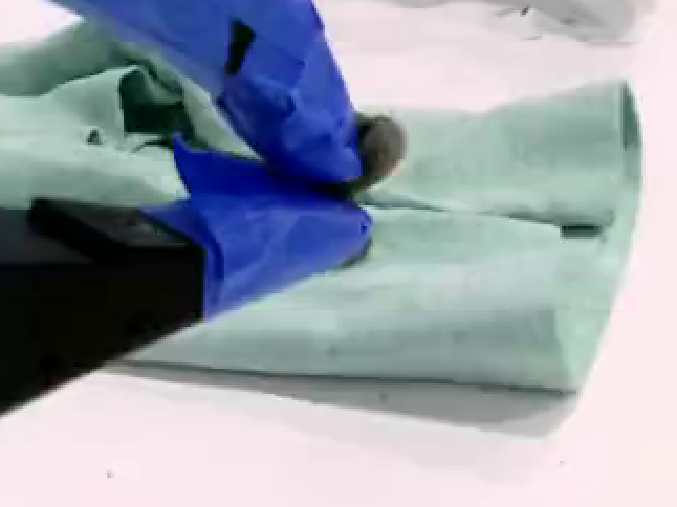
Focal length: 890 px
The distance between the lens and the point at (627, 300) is 19.8 cm.
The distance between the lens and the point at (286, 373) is 18.1 cm.
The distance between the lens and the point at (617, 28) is 37.2 cm.
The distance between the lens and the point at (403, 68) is 33.5 cm.
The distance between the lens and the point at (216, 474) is 16.0 cm.
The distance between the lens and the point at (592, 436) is 16.2 cm.
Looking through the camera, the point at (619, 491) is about 15.1 cm away.
